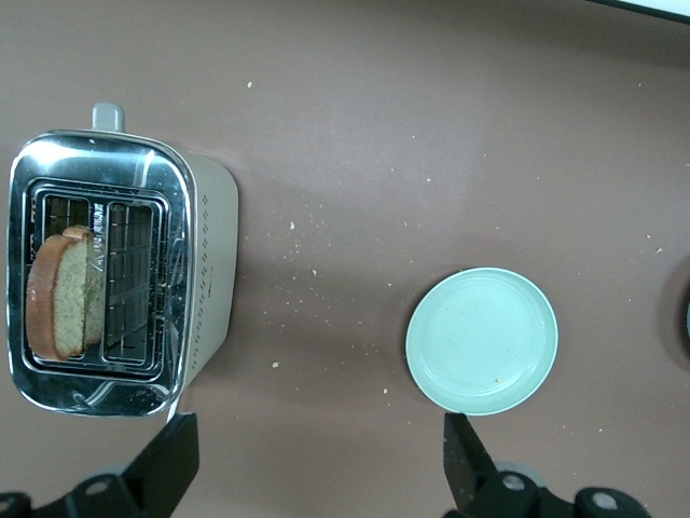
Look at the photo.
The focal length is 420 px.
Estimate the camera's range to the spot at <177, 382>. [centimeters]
36.9 centimeters
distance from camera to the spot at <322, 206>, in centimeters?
52.8 centimeters
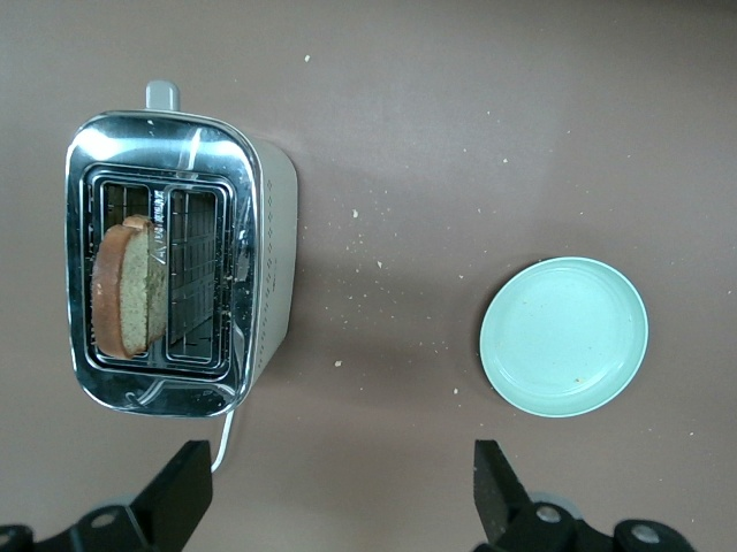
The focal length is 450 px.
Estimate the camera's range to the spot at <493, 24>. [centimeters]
47.9 centimeters
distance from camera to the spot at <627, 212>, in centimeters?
51.8 centimeters
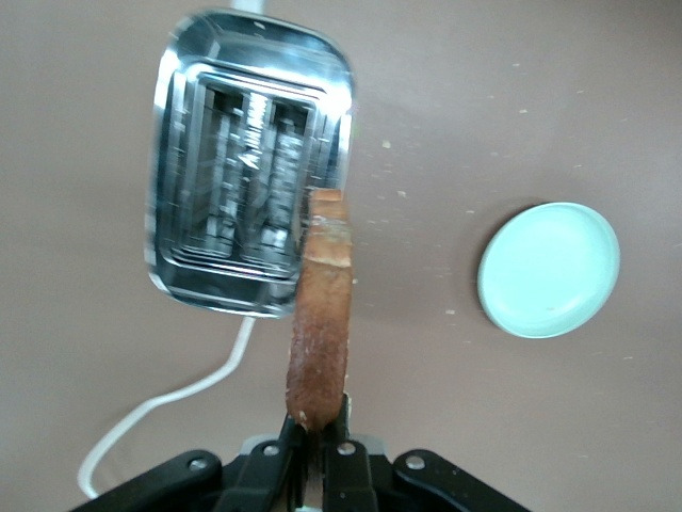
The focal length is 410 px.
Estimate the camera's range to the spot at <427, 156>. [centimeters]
53.1 centimeters
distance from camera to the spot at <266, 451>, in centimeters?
11.6 centimeters
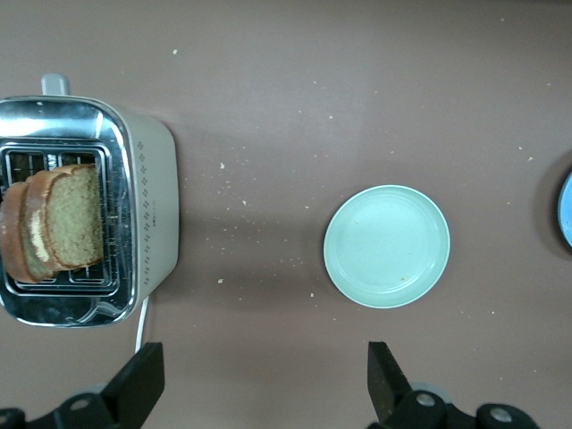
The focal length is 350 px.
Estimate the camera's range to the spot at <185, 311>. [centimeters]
57.2 centimeters
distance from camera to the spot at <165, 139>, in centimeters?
47.5 centimeters
